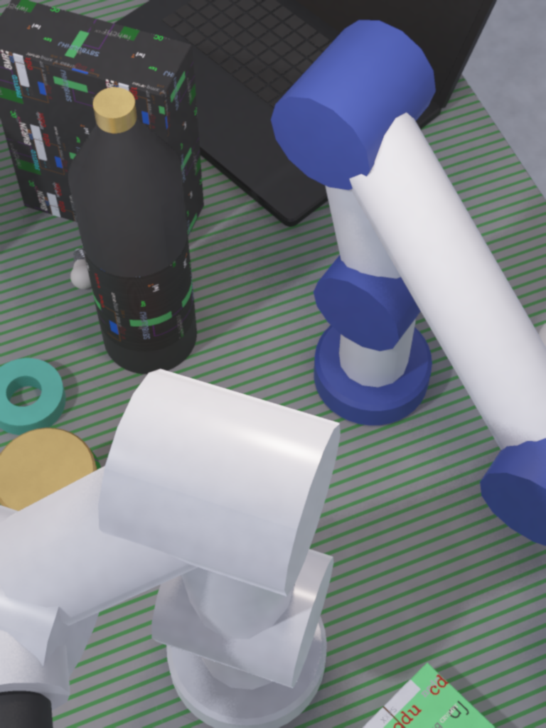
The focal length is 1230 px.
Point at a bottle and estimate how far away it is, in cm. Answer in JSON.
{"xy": [134, 237], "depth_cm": 95.6}
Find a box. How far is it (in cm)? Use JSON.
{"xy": [65, 88], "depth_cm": 105.3}
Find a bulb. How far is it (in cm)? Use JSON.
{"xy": [79, 270], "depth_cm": 116.4}
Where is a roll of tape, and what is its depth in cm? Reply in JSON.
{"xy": [37, 411], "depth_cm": 109.1}
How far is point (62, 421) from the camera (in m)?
1.107
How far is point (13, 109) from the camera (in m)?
1.105
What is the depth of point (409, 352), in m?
1.086
